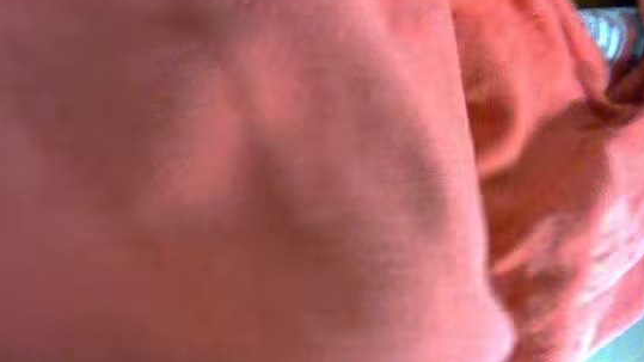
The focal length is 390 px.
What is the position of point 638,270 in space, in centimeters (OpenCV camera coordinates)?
(17.5, 5.0, 22.1)

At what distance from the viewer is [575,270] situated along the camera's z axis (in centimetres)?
17.7

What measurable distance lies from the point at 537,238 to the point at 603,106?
76 millimetres

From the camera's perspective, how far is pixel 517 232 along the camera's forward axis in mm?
171

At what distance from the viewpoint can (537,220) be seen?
0.569 ft

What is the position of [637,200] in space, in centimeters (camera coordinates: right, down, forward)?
(15.4, 0.9, 19.5)

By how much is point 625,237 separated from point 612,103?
6.6 centimetres

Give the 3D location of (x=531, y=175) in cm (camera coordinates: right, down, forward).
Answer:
(9.3, -0.3, 17.6)

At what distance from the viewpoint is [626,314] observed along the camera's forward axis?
221 millimetres

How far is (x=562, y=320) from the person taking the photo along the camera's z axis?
0.577 ft

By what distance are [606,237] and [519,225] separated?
4.9 cm

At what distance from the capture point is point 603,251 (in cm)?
18.4

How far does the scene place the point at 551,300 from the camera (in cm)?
17.4

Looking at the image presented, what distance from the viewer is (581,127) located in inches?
7.27

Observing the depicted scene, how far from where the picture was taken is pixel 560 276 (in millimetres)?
176
